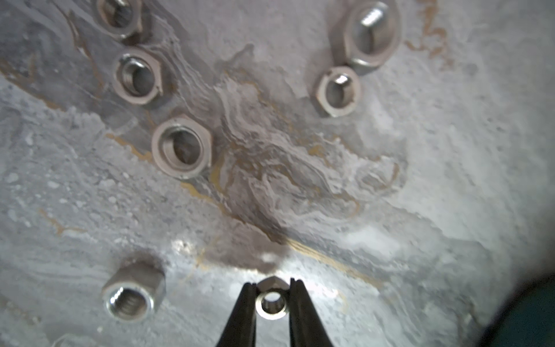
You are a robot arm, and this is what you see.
The TCP, moving up or down in the tool frame to center on the small silver nut @ 270,303, needs to go 0.3in down.
Relative to the camera, the small silver nut @ 270,303 sits at a depth of 3.8in.
